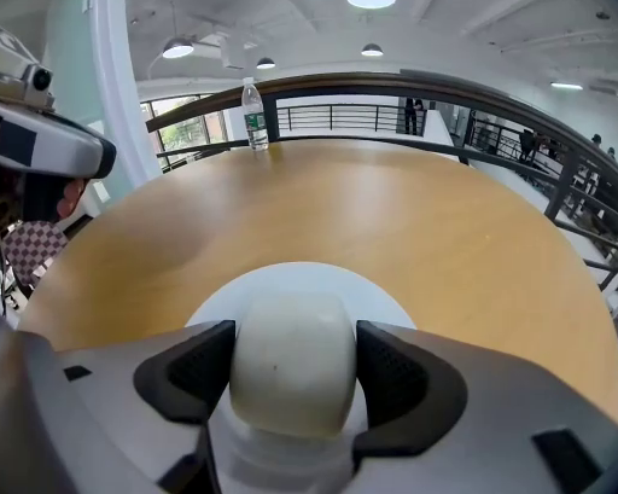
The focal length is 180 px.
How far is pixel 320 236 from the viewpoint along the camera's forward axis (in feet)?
0.655

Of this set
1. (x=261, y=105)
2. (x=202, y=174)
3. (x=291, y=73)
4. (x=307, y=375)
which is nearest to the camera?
(x=307, y=375)

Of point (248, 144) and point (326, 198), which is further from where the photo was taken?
point (248, 144)

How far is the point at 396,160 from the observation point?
39.8 cm

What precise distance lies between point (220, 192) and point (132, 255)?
0.183 metres

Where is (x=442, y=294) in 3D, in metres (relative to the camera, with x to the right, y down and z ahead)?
(0.113, 0.041, 0.136)

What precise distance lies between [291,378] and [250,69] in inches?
280.49

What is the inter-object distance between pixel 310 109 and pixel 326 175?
620.2cm

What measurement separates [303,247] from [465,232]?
202mm

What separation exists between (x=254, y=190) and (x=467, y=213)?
345 mm

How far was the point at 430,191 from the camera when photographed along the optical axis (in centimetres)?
27.0

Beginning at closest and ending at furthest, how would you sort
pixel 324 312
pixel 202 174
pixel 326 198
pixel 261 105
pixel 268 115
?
pixel 324 312 → pixel 326 198 → pixel 202 174 → pixel 261 105 → pixel 268 115

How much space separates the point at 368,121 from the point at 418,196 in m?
6.108

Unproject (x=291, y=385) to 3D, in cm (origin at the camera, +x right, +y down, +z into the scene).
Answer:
(-0.6, 5.6, 6.4)

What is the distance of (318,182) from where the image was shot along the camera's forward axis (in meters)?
0.306

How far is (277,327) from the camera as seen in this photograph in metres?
0.077

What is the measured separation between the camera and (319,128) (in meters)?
5.225

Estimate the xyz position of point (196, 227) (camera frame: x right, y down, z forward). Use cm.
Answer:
(-15.7, -2.5, 22.6)

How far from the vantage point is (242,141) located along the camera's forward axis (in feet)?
2.410

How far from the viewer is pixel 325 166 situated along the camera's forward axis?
1.224 feet

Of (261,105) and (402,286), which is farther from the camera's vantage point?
(261,105)

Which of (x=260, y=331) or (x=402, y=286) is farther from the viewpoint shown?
(x=402, y=286)

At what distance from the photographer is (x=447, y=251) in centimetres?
17.1
